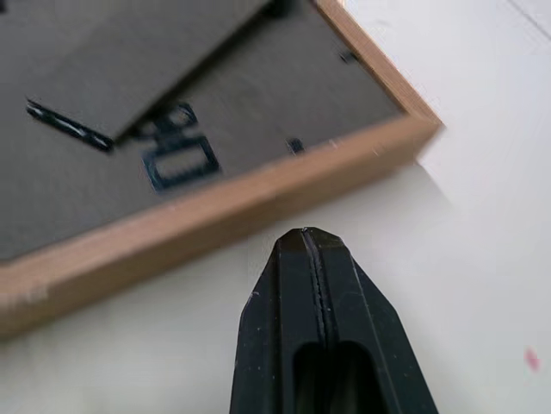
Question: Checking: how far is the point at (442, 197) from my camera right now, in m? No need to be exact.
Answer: Approximately 0.13 m

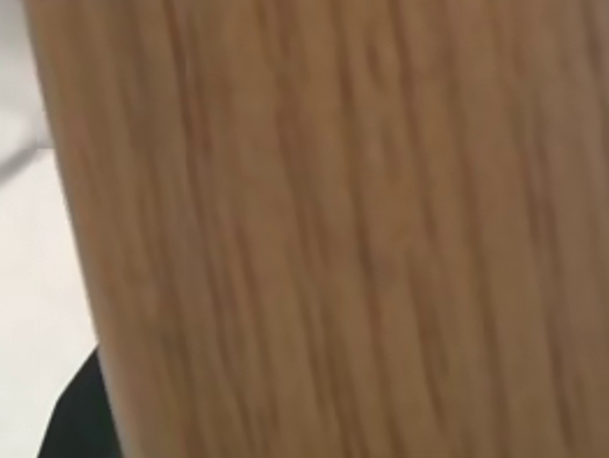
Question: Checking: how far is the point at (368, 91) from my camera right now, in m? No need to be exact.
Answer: Approximately 0.06 m

